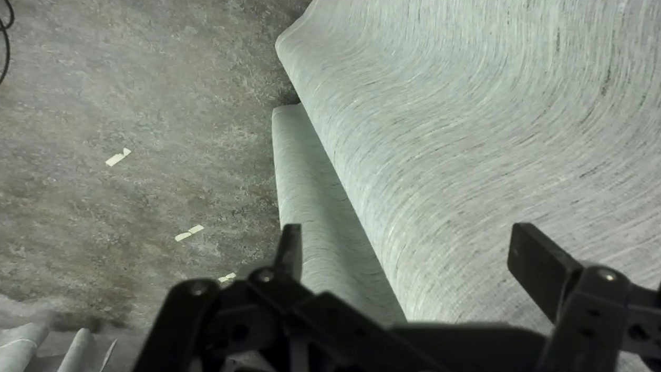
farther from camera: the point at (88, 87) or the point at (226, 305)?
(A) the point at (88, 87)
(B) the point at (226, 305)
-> (A)
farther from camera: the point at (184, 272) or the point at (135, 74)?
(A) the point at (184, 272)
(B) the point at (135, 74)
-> (A)
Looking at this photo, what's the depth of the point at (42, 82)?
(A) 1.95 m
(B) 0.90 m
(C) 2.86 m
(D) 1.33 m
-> (D)
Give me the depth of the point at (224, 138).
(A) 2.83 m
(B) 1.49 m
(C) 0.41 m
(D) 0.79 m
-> (B)
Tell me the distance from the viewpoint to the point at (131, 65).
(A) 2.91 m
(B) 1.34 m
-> (B)
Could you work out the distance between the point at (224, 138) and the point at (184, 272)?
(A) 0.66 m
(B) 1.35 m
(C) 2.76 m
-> (A)
